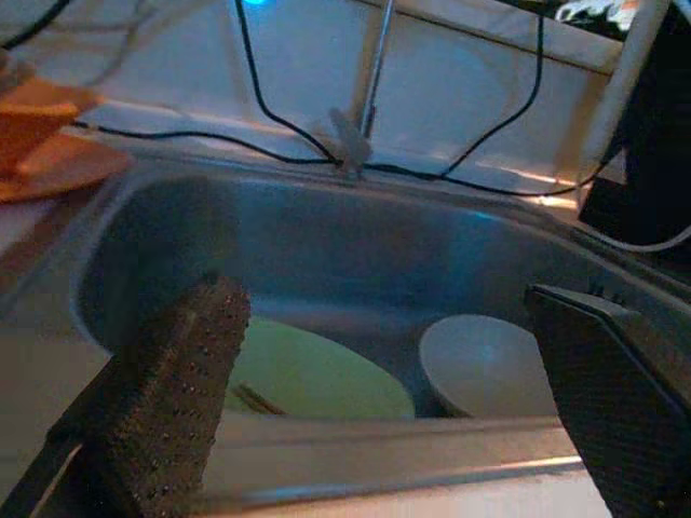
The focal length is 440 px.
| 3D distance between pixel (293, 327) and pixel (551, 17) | 20 in |
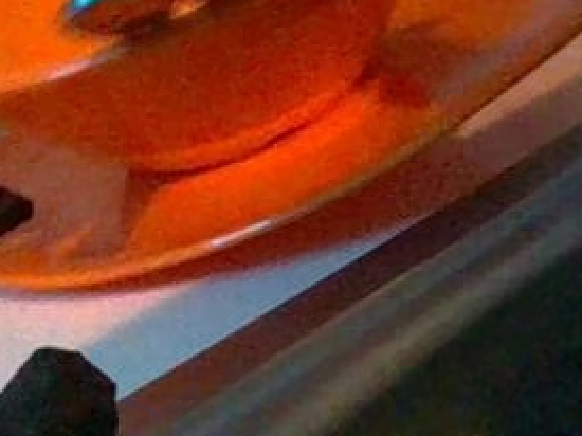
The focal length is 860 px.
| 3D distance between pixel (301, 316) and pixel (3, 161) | 7 in |
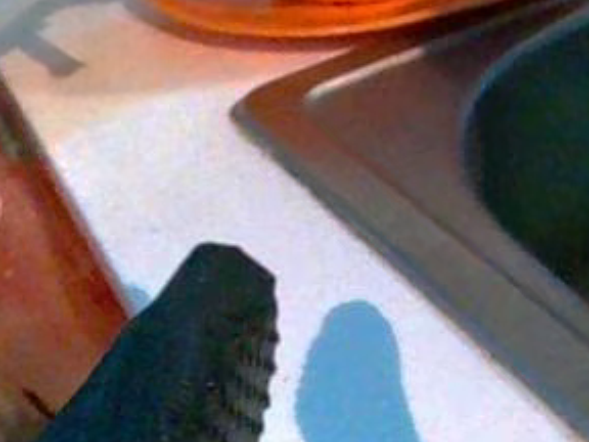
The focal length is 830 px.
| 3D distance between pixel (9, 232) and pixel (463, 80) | 15 in |
